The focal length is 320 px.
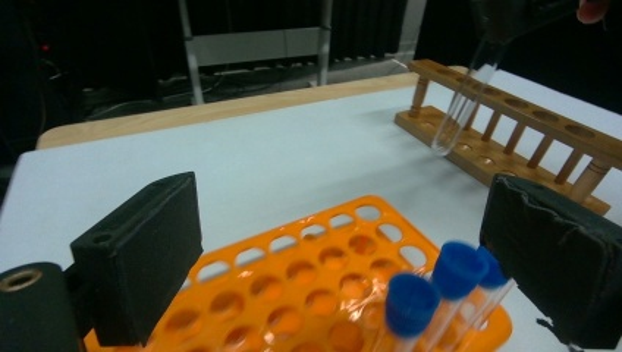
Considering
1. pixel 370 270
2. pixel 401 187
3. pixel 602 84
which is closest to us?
pixel 370 270

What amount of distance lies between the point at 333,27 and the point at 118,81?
149.9 centimetres

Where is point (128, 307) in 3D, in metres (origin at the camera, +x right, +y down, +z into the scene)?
(-0.036, 0.026, 0.062)

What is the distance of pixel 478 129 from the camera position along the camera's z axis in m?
0.44

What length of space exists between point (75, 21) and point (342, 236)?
1.89 meters

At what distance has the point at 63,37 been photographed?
159.6cm

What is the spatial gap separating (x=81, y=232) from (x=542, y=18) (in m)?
0.35

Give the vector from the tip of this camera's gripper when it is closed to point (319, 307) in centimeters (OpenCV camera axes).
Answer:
(-0.5, 6.3, 5.8)

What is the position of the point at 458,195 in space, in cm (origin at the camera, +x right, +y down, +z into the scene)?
(15.2, 2.0, 32.7)

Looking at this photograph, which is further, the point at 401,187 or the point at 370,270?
the point at 401,187

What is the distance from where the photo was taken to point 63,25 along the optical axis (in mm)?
1549

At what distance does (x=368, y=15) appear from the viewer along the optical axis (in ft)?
8.01

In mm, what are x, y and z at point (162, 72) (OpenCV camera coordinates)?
(-942, -659, 2004)

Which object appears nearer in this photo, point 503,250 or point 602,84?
point 503,250

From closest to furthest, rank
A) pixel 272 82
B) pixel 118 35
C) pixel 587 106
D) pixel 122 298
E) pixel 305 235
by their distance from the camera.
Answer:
pixel 122 298, pixel 305 235, pixel 587 106, pixel 118 35, pixel 272 82

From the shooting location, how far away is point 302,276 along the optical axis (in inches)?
7.41

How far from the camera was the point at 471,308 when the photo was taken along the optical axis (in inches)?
5.36

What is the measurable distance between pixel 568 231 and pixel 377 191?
26.2 cm

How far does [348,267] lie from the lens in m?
0.19

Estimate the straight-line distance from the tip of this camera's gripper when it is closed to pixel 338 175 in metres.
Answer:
0.23

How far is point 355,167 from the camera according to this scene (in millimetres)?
357

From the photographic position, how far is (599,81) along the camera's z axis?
87.3 centimetres

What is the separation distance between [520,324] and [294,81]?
212.2 centimetres

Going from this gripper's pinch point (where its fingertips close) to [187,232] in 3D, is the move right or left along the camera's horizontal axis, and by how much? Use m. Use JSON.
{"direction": "left", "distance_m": 0.042}

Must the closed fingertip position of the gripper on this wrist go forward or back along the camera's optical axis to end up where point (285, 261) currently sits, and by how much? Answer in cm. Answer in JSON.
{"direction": "forward", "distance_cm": 7.8}

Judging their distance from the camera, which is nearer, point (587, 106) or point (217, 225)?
point (217, 225)

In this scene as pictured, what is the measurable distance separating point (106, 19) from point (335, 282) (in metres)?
1.74
